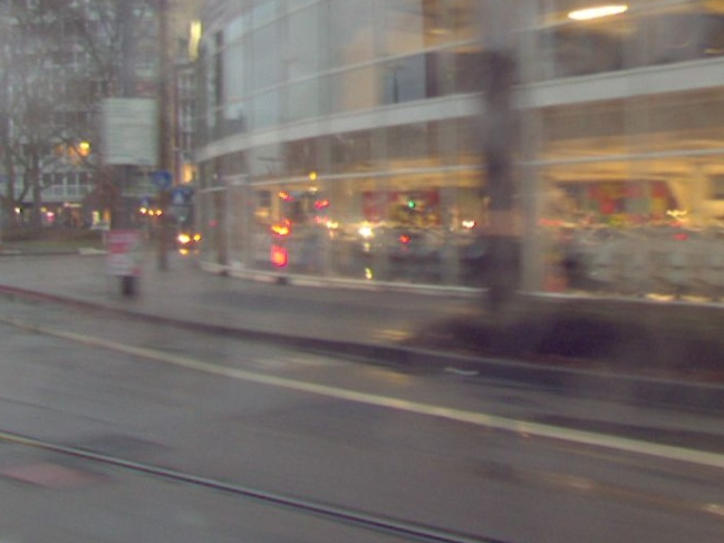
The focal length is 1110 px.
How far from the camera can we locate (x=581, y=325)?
33.0 feet

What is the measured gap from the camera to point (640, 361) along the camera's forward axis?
9.41 meters

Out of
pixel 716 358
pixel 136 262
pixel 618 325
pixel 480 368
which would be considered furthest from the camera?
pixel 136 262

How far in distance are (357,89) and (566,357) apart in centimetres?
1545

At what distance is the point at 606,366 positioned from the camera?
9.43 meters

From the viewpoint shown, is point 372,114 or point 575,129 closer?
point 575,129

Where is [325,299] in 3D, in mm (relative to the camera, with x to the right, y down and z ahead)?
(-570, 419, 17915)

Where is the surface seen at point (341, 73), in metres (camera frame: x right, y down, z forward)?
(-0.41, -4.18, 23.88)

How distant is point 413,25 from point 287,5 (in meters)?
3.66

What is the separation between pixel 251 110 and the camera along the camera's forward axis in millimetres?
25465

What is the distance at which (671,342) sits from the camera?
30.9 ft

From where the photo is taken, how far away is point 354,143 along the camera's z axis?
76.1 ft

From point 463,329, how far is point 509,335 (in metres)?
0.62

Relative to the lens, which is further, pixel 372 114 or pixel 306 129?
pixel 306 129

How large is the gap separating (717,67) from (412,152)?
942 cm

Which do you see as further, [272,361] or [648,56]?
[648,56]

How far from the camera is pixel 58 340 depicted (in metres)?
13.9

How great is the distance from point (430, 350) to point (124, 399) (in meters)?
12.1

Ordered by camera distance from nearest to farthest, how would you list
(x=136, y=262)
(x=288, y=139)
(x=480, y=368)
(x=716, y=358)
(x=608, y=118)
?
(x=716, y=358) < (x=480, y=368) < (x=608, y=118) < (x=136, y=262) < (x=288, y=139)

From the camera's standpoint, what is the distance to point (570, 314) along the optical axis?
10.2m

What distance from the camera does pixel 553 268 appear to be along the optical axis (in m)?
11.1

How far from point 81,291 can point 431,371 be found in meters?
13.1

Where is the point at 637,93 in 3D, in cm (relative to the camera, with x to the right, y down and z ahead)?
(401, -252, 1585)
